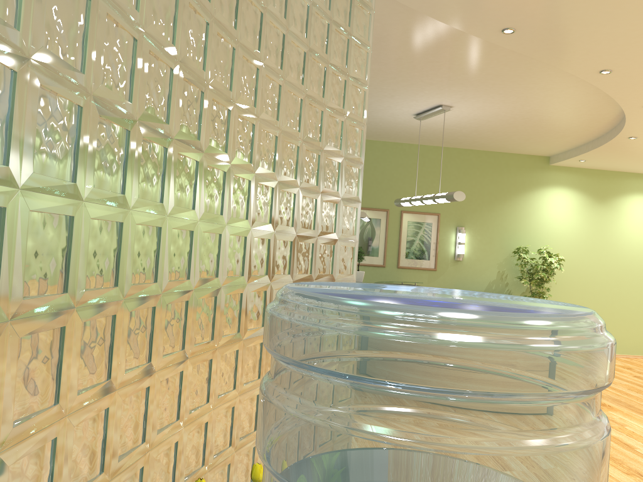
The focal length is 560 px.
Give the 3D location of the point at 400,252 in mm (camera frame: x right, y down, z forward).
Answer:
(1357, 200, 9590)

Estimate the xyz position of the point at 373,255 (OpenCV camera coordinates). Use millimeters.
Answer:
(889, 242, 9558)

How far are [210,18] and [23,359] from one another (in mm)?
1113

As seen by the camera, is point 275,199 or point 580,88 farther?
point 580,88

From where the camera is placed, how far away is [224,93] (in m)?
1.74

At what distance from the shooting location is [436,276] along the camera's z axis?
31.7ft

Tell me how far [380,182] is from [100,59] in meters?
8.67

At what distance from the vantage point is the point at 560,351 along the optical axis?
376 millimetres

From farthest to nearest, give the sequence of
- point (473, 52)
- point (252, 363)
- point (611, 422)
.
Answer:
point (611, 422), point (473, 52), point (252, 363)

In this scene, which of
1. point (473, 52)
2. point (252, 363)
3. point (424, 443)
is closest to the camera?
point (424, 443)

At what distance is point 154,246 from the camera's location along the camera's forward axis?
1.38 metres

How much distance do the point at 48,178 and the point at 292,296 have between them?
2.12 ft

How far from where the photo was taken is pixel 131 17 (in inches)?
46.4

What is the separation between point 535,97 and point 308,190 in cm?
502

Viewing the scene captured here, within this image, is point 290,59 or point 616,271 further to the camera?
point 616,271

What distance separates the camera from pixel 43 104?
0.90 meters

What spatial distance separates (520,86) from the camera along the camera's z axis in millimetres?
6152

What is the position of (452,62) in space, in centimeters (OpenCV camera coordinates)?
(130, -178, 554)

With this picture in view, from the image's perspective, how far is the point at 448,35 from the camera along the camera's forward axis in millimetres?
4881

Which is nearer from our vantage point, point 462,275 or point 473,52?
point 473,52

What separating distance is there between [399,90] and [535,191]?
4.48m

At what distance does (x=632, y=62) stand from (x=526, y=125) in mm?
3052

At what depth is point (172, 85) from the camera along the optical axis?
1412 mm
